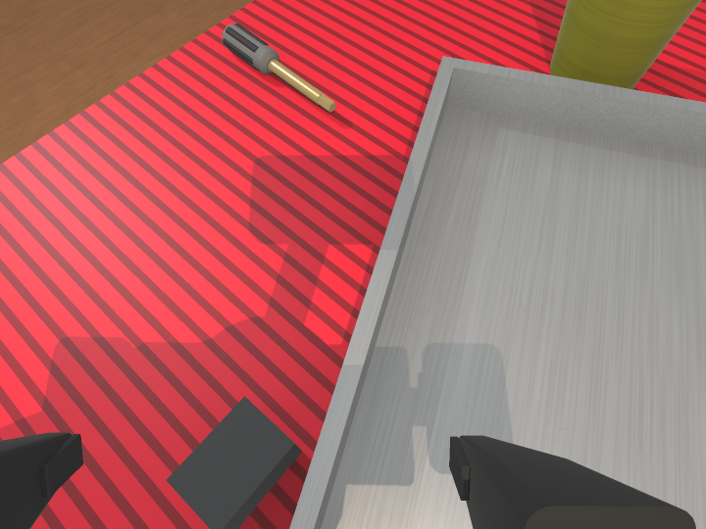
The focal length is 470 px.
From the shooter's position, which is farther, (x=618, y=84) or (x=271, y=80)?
(x=271, y=80)

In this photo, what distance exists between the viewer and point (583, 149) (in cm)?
26.6

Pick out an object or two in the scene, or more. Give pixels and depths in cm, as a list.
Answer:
- block (234, 467): 17.4 cm
- screwdriver (269, 62): 29.6 cm
- tray (528, 302): 22.3 cm

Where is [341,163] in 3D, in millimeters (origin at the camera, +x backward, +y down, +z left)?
(-271, -58, 6)

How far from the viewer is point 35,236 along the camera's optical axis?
0.253m

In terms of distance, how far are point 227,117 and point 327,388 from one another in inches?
7.04

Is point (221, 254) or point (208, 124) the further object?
point (208, 124)

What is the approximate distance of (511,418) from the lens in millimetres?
198

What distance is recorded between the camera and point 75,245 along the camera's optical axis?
0.249 metres

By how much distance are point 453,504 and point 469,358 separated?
6.0cm

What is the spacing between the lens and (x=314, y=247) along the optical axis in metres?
0.244

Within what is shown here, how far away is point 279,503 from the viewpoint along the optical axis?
189mm

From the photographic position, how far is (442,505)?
0.184 metres

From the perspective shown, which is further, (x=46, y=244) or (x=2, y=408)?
(x=46, y=244)

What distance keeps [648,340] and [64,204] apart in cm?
30.5

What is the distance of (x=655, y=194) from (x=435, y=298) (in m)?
0.134

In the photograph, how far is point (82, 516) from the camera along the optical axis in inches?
7.42

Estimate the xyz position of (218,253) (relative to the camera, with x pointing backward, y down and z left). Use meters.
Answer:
(-0.244, -0.006, 0.070)
